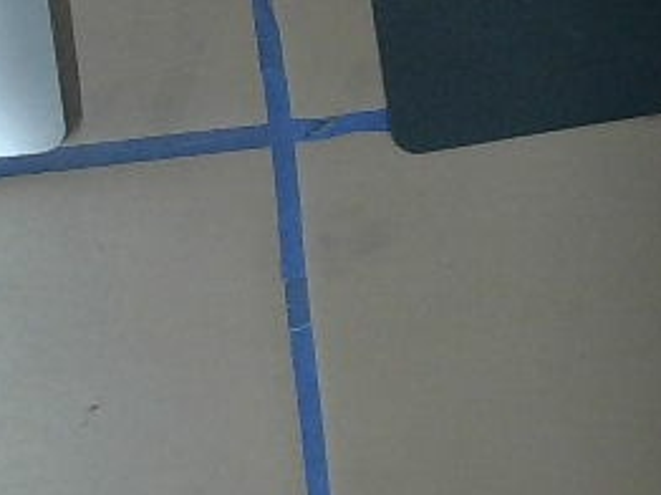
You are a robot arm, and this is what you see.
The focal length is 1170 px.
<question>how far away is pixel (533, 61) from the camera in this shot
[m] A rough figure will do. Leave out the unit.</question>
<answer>0.49</answer>
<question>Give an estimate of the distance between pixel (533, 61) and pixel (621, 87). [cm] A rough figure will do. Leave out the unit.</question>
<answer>4</answer>
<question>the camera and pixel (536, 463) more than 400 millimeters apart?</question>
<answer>Yes</answer>
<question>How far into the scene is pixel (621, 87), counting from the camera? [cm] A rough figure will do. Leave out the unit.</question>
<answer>49</answer>
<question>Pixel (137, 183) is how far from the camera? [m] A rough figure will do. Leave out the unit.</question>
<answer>0.49</answer>
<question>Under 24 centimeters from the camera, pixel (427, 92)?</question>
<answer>No</answer>
